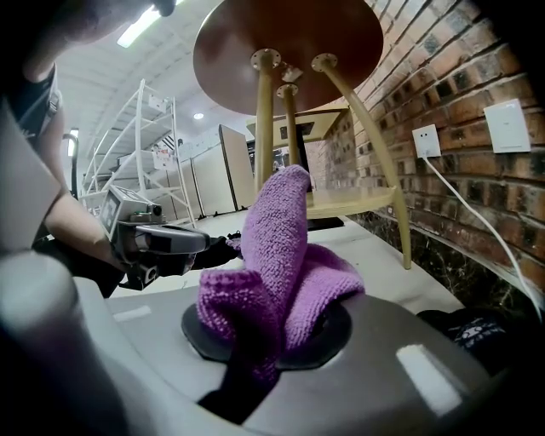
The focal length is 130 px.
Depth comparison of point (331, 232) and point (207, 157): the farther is point (207, 157).
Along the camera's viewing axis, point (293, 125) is 0.424 meters out.
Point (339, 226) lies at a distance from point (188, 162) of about 3.377 meters.
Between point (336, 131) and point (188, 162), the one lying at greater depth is point (188, 162).
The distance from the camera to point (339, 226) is 0.786 meters.
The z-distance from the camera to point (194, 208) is 2.839 meters.
